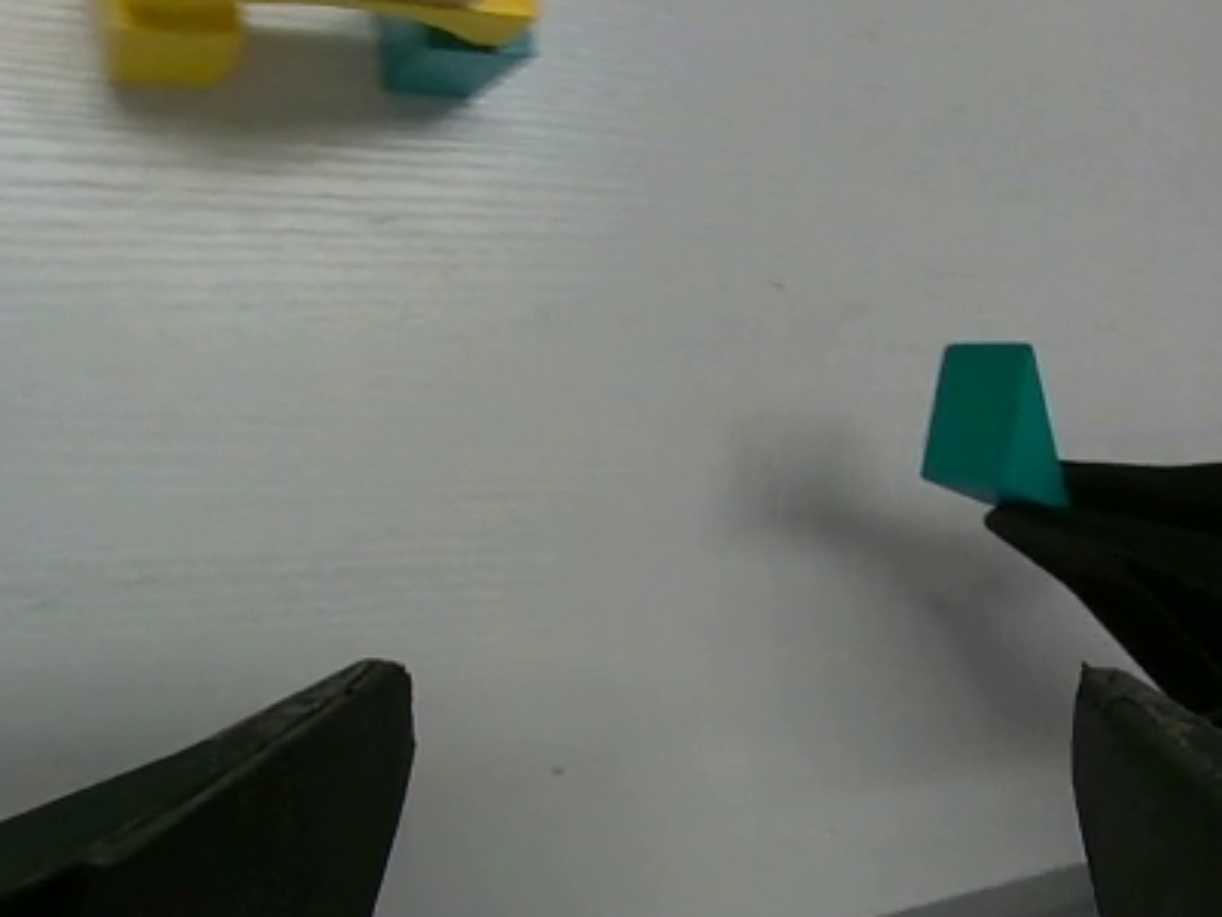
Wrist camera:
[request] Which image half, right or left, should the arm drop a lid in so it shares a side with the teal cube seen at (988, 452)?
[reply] right
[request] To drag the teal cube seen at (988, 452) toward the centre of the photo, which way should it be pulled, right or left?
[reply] left
